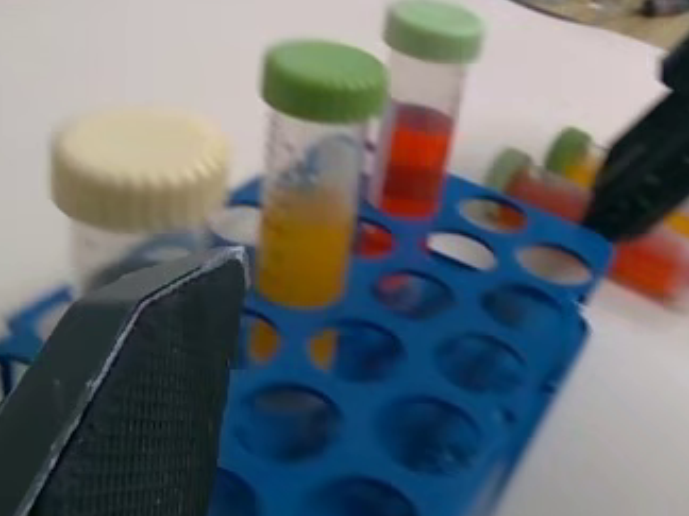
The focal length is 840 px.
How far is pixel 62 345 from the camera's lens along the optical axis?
0.074m

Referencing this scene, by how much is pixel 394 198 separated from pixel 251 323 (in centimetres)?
8.2

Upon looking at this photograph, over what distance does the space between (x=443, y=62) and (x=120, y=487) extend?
8.93 inches

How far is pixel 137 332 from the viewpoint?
75mm

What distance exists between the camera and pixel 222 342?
9.5 cm

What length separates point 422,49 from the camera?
0.898ft

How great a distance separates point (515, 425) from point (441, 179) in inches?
4.38

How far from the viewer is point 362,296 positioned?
0.268 m

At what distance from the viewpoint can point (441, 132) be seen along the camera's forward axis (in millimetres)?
297

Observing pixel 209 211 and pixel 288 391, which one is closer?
pixel 209 211

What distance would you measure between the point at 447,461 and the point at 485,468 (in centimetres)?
1.2

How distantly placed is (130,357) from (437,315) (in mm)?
202

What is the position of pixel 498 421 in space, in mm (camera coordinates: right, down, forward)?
(43, 45, 231)

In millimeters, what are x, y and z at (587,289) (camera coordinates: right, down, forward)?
(84, 11, 284)

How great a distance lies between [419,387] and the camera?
0.234m

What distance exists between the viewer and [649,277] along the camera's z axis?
363 mm

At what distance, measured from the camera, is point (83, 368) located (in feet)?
0.230

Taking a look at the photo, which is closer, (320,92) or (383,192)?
(320,92)

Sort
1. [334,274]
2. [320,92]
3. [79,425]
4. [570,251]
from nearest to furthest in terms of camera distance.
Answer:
[79,425], [320,92], [334,274], [570,251]

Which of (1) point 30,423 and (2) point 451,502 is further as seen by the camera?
(2) point 451,502

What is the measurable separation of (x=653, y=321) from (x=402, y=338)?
15.2 cm

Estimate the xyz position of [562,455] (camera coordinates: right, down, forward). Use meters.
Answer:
(0.074, 0.067, 0.281)

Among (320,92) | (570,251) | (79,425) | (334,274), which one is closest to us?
(79,425)
